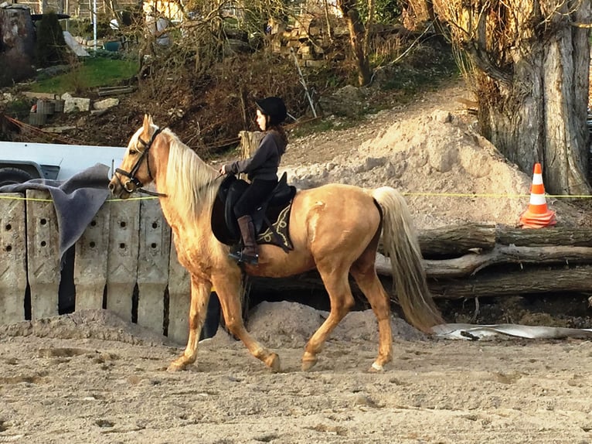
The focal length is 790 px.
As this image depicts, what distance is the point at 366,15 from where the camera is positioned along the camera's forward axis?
21.8m

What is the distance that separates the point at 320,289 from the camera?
8.78 metres

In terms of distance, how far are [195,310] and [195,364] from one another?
0.48 meters

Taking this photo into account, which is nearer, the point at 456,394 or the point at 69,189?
the point at 456,394

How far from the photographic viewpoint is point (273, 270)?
6.78 metres

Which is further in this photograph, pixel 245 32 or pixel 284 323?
pixel 245 32

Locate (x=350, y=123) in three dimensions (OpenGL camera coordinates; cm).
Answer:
(130, 235, -1886)

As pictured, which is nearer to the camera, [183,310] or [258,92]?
[183,310]

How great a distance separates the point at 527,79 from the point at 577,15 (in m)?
1.19

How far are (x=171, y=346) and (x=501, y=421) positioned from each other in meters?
3.94

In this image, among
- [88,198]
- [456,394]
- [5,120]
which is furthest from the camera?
[5,120]

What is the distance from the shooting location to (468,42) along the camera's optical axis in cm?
1120

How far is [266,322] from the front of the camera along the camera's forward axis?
8.10m

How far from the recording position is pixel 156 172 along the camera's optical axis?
268 inches

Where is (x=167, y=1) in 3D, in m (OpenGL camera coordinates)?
(-2.89, 4.96, -17.78)

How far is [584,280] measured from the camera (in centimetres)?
889

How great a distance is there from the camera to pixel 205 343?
782 cm

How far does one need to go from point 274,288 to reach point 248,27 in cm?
1180

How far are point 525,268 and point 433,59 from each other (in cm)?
1404

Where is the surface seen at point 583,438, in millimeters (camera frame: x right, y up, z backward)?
(1637, -1228, -4500)

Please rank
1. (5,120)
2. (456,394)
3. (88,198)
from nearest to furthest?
(456,394) < (88,198) < (5,120)

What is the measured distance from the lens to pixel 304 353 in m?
6.80

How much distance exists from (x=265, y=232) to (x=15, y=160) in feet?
21.8
